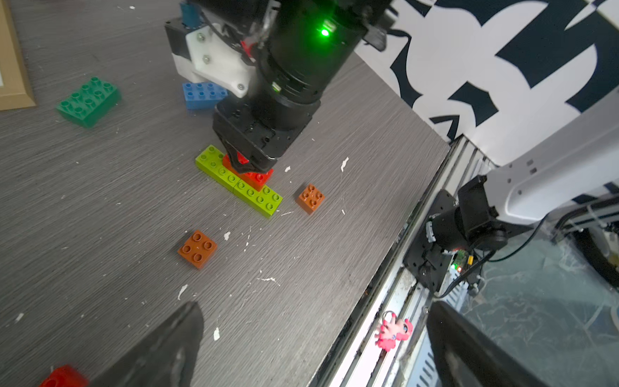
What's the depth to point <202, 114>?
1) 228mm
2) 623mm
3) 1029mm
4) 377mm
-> 4
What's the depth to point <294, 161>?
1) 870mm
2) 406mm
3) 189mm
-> 2
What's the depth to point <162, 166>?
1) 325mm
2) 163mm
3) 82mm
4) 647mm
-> 1
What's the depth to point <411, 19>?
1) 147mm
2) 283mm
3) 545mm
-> 3
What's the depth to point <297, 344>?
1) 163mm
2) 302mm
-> 2
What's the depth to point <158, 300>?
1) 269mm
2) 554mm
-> 1
